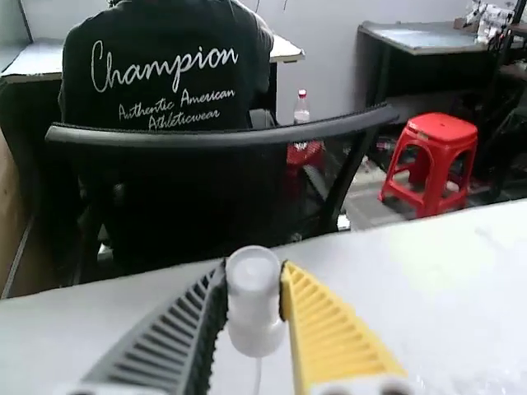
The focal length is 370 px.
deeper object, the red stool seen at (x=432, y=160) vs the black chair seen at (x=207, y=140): The red stool
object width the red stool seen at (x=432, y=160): 39 centimetres
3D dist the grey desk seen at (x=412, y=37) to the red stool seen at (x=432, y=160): 68 centimetres
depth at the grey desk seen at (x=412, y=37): 186 centimetres
